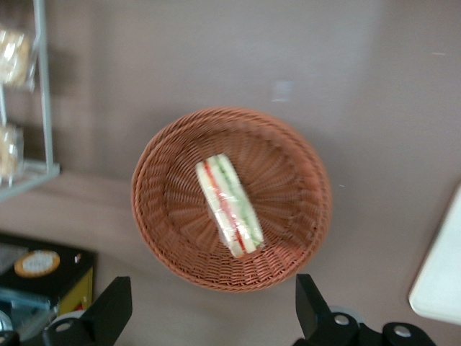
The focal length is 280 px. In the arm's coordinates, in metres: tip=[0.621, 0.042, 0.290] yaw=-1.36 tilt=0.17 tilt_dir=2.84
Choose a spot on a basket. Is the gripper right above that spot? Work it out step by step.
Basket: at (279, 167)
Spot straight below the gripper: (239, 154)
Gap right in the picture ≈ 0.062 m
Gap up in the picture ≈ -0.020 m
Picture right, in the arm's axes = (cos(yaw), sin(yaw)) = (cos(-1.36), sin(-1.36)) = (0.209, -0.978)
Picture up, in the arm's axes = (-sin(yaw), cos(yaw)) = (0.978, 0.209)
Move = gap right · picture right + gap up · picture up = 0.062 · (0.209, -0.978) + (-0.020) · (0.978, 0.209) = (-0.007, -0.065) m
Goal = tip + move = (0.621, 0.042) + (-0.007, -0.065) = (0.614, -0.023) m
Length of the move = √((-0.007)² + (-0.065)²) = 0.065 m
Lined up (within 0.02 m)? 0.065 ≥ 0.02, so no
